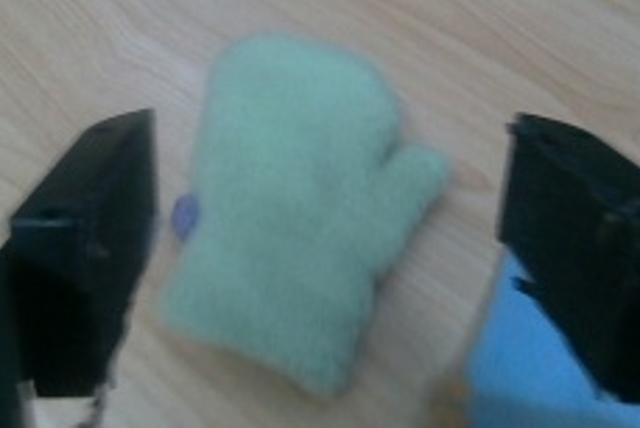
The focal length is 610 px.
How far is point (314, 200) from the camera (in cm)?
19.6
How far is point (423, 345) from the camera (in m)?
0.189
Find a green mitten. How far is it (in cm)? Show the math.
Pixel: (303, 200)
Opposite edges: (193, 162), (399, 254)
Span in the image = √((399 − 193)² + (254 − 162)²) = 226 px
True span ≈ 7.4 cm
Distance = focal length × true span / span in the image = 610 × 7.4 / 226 = 20.0 cm
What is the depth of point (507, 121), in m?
0.228
